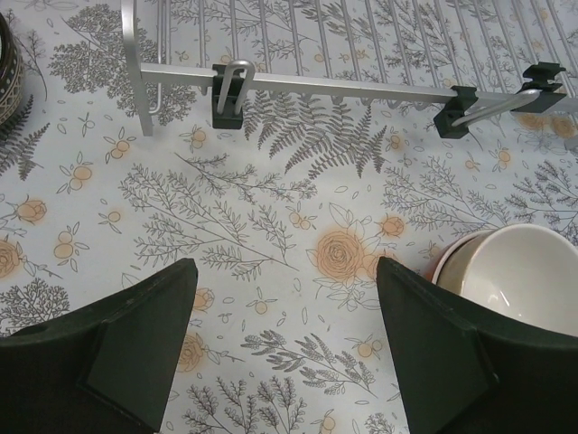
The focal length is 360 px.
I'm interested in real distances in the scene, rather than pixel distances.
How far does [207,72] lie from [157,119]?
3.97 inches

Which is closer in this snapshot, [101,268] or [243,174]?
[101,268]

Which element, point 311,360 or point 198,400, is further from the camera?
point 311,360

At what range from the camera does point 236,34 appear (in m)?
0.323

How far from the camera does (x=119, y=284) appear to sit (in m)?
0.259

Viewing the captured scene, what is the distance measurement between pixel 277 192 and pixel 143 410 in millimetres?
217

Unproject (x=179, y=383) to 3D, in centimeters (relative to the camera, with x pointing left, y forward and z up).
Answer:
(7.8, 25.1, -11.6)

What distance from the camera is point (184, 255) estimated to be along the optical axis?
0.893 ft

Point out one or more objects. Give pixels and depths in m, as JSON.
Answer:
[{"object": "cream bowl", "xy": [516, 279], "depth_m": 0.265}]

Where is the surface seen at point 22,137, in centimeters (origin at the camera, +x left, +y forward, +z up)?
(20.6, 27.0, 6.4)

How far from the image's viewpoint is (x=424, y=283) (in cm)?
11.1

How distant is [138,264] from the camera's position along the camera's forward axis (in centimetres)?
26.4

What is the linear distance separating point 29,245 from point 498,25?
501 mm

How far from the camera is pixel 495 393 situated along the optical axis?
64mm

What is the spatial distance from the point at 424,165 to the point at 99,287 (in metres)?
0.291

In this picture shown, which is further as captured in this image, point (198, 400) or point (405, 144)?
point (405, 144)

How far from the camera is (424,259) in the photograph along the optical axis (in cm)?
30.8

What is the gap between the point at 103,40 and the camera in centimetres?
30.1
